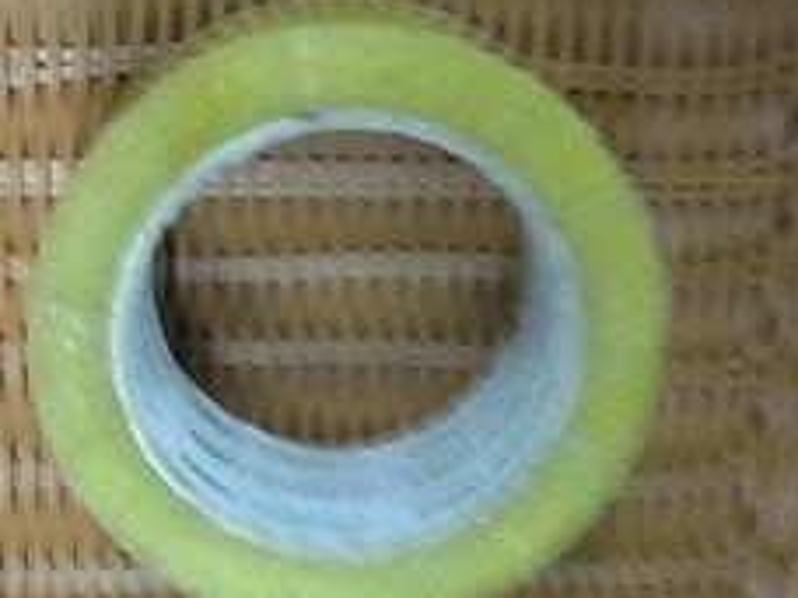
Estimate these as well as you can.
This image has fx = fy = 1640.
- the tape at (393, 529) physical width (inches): 4
